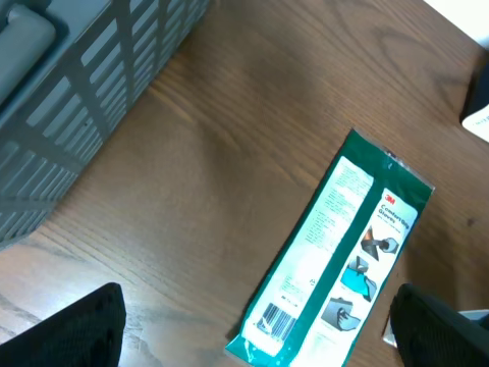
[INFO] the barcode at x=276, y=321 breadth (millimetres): 34
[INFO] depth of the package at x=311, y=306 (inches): 14.7
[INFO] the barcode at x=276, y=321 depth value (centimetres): 36.0
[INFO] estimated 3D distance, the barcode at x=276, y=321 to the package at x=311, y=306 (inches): 1.7
